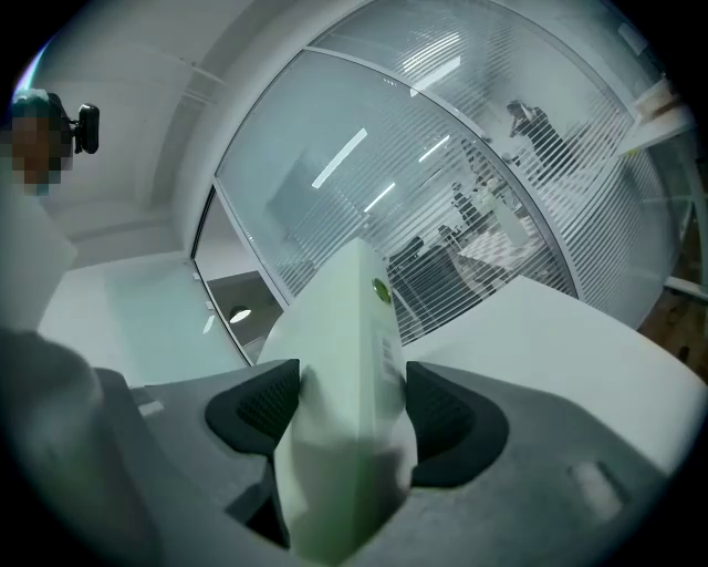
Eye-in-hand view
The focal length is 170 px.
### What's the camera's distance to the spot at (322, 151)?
57.0 cm

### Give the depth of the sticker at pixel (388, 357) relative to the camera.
8.3 cm

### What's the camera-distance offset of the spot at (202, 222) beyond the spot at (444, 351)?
66.4 cm

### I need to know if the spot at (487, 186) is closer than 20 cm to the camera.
No

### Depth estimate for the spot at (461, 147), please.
39.2 cm

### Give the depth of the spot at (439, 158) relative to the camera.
43.1 cm

